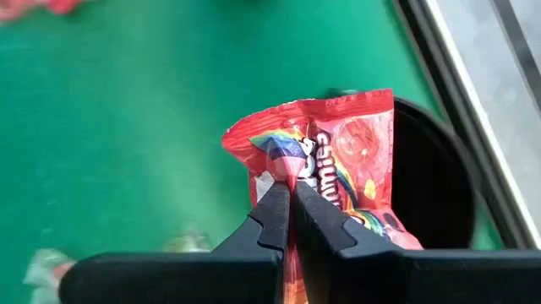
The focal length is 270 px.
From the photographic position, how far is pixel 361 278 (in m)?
0.048

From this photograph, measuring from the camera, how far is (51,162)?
268 mm

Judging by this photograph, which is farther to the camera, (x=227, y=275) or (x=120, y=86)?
(x=120, y=86)

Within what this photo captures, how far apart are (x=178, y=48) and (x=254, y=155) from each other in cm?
22.1

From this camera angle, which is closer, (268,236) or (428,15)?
(268,236)

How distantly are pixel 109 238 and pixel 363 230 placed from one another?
0.277 m

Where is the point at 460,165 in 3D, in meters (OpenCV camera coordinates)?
(0.129, 0.010, 0.184)

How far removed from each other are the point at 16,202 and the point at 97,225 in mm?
79

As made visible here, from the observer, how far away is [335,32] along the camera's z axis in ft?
0.980

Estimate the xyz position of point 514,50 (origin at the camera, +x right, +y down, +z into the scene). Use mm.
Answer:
(1120, -456, 1246)

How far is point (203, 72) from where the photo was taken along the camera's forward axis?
0.934 ft

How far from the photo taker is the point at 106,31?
279mm

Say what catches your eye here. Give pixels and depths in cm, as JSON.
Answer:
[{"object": "shiny red wrapped candy packet", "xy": [338, 160], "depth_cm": 11.4}]

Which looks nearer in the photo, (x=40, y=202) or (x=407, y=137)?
(x=407, y=137)

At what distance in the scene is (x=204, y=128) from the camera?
282mm

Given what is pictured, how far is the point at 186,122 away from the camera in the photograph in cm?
28.0

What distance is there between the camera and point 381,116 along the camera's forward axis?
0.118 metres

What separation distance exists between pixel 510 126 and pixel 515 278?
159.6 cm
